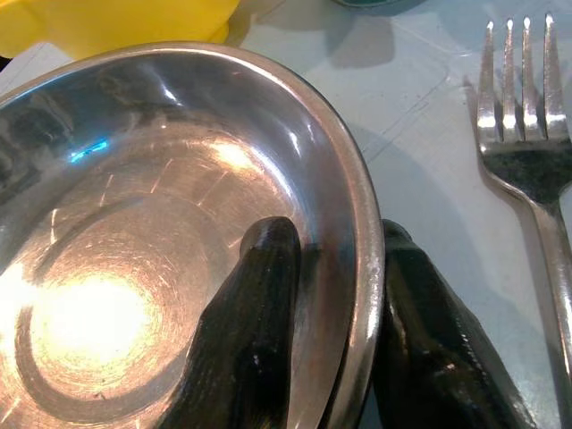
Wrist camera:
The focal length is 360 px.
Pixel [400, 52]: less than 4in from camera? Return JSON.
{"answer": false}
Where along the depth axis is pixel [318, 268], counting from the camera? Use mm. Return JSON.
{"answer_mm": 105}
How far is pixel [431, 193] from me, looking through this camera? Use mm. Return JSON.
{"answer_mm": 113}
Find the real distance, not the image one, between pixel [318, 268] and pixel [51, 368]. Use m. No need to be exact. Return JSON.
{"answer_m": 0.09}
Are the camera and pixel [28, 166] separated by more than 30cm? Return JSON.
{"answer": false}
